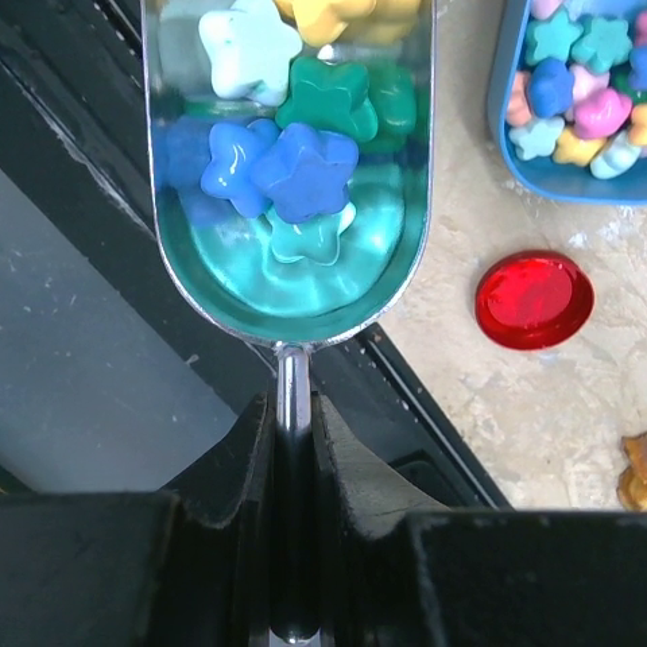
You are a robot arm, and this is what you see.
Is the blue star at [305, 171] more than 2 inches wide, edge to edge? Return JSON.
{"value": false}
